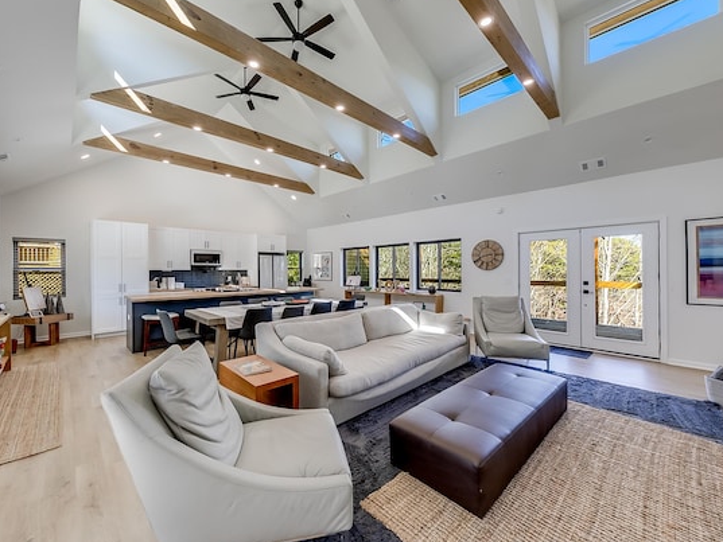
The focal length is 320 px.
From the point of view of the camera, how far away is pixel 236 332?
4348mm

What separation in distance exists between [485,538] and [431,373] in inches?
78.0

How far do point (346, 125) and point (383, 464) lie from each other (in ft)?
18.4

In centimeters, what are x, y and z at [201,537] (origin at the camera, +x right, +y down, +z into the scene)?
(-61, 100, 117)

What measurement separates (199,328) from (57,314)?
276cm

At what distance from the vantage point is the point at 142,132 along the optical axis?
5.84m

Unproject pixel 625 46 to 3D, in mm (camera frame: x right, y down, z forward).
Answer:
(2983, -2569, 3840)

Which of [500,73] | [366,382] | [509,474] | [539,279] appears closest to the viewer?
[509,474]

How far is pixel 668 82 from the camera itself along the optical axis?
3580 mm

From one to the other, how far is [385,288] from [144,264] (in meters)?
5.29

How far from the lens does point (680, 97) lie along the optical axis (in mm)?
3589

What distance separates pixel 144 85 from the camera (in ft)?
10.8

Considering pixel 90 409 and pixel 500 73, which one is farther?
pixel 500 73

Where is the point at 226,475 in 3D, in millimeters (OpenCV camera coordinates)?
(-524, 786, 1201)

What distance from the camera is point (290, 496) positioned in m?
1.26

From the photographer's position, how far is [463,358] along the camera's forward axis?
4222mm

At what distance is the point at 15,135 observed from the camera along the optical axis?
10.4 ft

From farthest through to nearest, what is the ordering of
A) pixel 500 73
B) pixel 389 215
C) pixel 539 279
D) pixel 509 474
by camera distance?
pixel 389 215 → pixel 539 279 → pixel 500 73 → pixel 509 474

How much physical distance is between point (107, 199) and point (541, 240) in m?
8.31

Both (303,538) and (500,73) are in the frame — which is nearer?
(303,538)

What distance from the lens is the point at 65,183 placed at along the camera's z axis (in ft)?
18.7

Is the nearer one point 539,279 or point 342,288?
point 539,279

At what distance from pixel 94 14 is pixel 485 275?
641 cm
